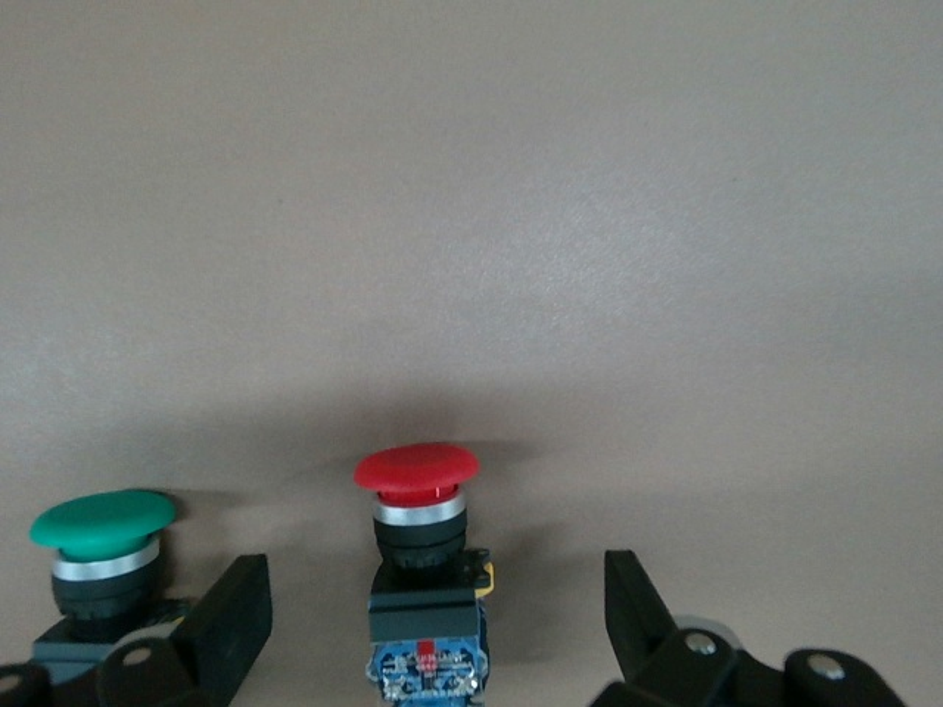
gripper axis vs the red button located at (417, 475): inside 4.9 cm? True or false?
true

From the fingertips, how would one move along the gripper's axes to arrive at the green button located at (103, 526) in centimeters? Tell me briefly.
10 cm left, 1 cm up and 1 cm forward.

